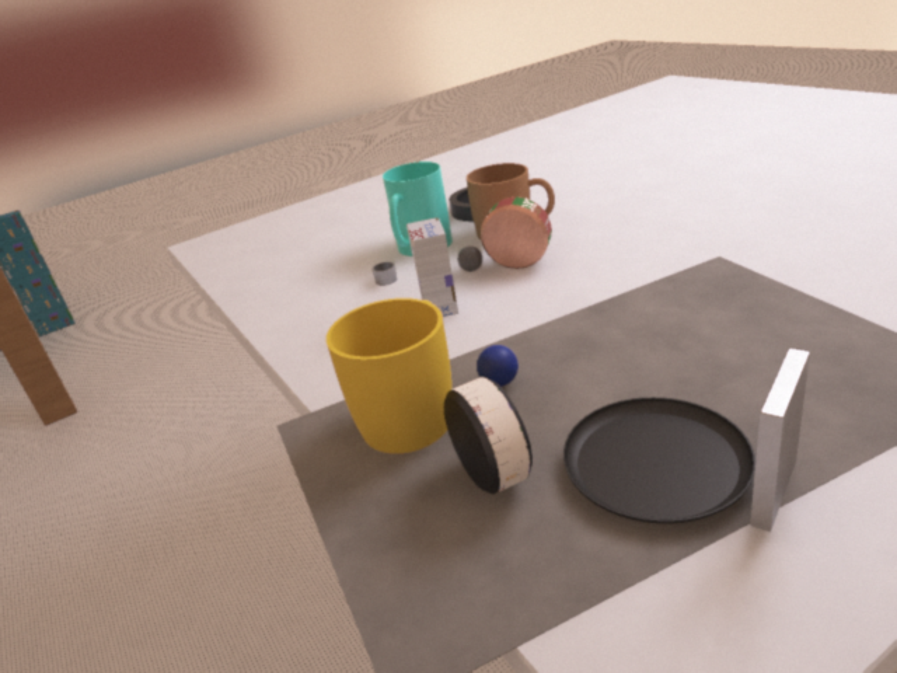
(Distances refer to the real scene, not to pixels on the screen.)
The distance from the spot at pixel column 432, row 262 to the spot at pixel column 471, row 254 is 11.7 cm.
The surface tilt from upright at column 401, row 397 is 2 deg.
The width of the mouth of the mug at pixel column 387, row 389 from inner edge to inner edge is 9.2 cm.
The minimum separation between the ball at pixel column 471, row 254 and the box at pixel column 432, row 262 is 4.8 cm.
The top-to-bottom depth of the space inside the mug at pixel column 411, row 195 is 10.0 cm.
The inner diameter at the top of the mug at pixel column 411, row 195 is 7.7 cm.
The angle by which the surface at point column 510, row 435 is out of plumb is 31 deg.
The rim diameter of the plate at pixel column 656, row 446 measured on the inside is 13.8 cm.
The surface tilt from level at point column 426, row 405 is 85 deg.
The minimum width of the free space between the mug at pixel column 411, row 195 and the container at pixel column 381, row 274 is 3.3 cm.
